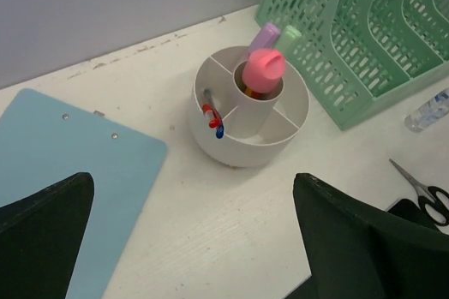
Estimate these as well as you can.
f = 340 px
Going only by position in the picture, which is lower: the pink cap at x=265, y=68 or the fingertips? The fingertips.
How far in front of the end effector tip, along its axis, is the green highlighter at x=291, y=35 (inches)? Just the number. 10.9
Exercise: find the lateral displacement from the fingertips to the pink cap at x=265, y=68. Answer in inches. right: 2.7
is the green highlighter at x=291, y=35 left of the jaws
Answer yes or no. No.
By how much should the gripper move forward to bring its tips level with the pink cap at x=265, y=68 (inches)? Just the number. 7.9
